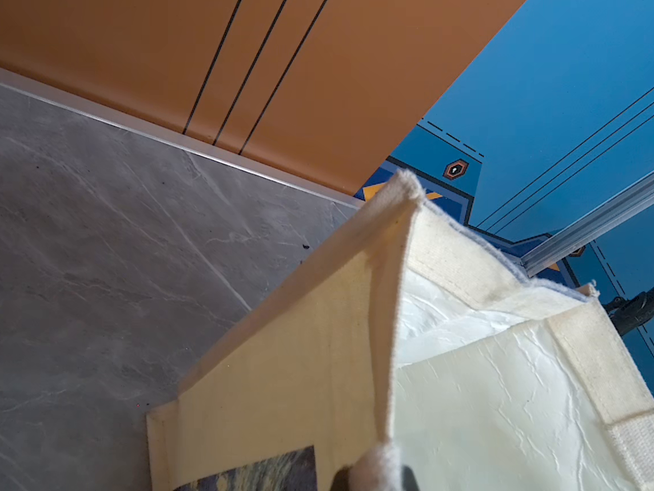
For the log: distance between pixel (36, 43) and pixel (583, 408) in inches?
roughly 22.1 inches
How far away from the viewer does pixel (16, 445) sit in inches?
roughly 10.6 inches
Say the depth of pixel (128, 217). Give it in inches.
roughly 15.7 inches
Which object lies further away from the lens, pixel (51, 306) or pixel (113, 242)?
pixel (113, 242)
